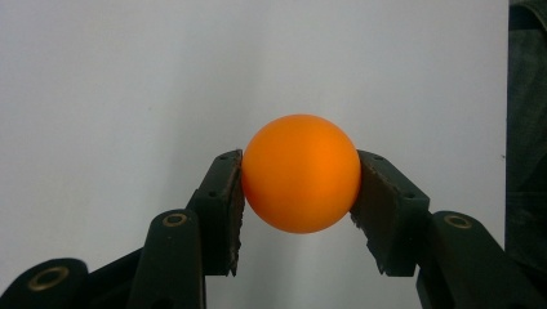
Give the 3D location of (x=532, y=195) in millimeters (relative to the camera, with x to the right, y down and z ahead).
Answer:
(256, 40, 276)

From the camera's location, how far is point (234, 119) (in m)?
0.219

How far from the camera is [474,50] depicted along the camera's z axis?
0.666 ft

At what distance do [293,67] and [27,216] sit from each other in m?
0.249

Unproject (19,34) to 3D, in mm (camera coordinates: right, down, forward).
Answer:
(-237, -113, 261)

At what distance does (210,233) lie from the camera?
0.067 meters

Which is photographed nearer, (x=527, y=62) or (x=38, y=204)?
(x=38, y=204)

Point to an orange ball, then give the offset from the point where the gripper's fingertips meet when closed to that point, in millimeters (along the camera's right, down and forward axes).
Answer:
(299, 173), offset (-3, -3, -40)

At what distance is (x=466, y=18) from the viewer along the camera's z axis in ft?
0.681

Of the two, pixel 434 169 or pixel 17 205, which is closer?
pixel 434 169

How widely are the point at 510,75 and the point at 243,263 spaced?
0.317m

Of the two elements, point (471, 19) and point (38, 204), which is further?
point (38, 204)

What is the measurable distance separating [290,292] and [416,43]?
204 mm

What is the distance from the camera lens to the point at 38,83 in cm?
24.9

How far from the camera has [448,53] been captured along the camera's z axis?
0.673 ft

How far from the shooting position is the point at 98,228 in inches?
8.62

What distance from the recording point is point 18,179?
23.6 centimetres

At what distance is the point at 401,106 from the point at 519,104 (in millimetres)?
170
